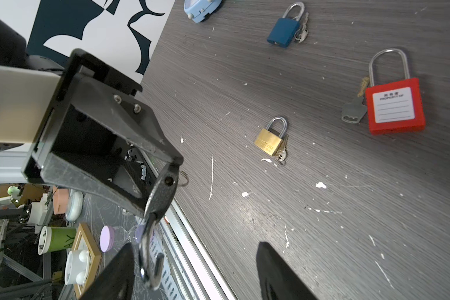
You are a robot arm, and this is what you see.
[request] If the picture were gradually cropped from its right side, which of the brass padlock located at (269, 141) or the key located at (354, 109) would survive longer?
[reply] the brass padlock
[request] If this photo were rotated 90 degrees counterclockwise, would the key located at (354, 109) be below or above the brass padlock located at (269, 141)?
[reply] above
